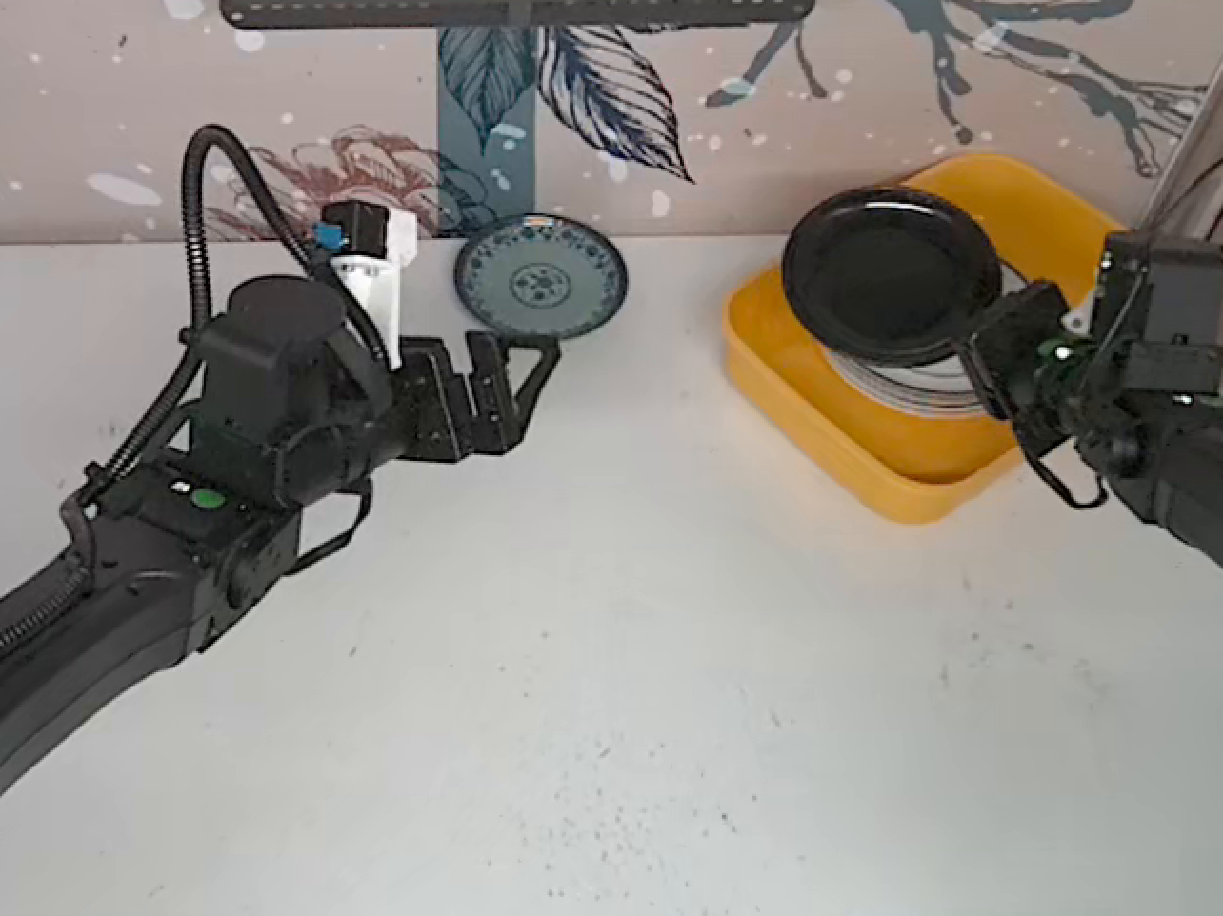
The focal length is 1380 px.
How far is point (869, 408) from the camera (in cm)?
109.7
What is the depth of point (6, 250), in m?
1.238
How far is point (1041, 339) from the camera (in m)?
0.846
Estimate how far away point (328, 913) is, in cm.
86.9
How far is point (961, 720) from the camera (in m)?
0.956
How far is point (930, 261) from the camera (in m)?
0.997
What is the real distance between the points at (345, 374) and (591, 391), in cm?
50.7
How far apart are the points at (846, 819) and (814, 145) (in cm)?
56.9
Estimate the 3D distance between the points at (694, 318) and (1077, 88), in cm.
36.5
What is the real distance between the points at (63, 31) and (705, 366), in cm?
58.6
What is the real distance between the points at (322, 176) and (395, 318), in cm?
15.2
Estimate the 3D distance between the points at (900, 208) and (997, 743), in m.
0.384
